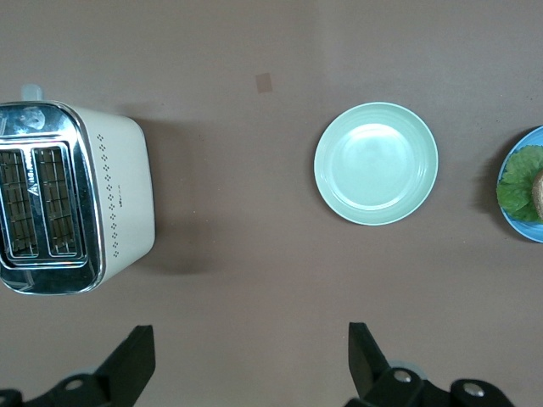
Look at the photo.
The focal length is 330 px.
* **range the toaster seen at (x=78, y=216) to the lettuce leaf seen at (x=513, y=191) (inches):** 24.8
* **the toaster depth value (inches):** 16.2
* **camera range to the lettuce leaf (inches):** 20.0
* **range to the pale green plate seen at (x=376, y=156) (inches):** 21.5
